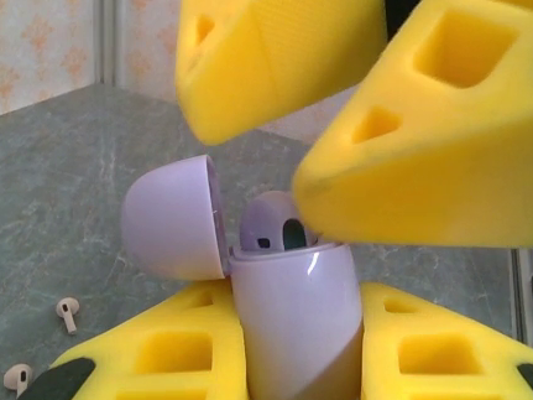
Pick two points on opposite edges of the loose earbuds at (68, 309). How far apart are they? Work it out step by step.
Actual size ≈ 2.6 cm
Edges: (68, 297), (68, 331)
Size in pixels = 331 - 297 = 34 px
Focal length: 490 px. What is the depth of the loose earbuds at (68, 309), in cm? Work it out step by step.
Depth = focal length × actual size / size in pixels = 490 × 2.6 / 34 = 37.5 cm
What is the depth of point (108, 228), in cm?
49.7
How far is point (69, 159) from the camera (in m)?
0.611
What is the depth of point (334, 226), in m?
0.069
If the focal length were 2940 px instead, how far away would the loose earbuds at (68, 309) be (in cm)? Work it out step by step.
Depth = focal length × actual size / size in pixels = 2940 × 2.6 / 34 = 224.8 cm
